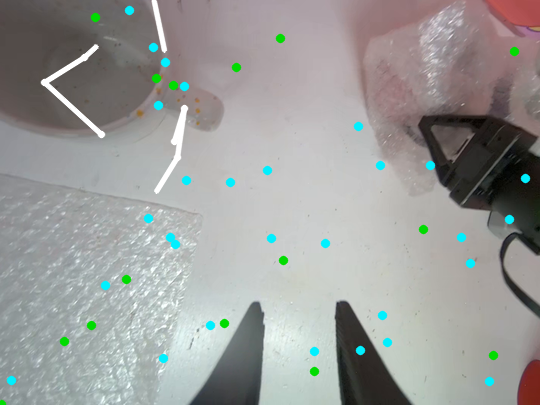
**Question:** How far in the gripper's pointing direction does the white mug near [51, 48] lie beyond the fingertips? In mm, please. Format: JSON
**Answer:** {"answer_mm": 141}

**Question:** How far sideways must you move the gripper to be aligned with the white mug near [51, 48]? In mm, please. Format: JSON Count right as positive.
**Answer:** {"right_mm": -178}

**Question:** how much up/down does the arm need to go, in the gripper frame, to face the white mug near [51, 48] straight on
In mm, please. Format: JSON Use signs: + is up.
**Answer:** {"up_mm": 81}

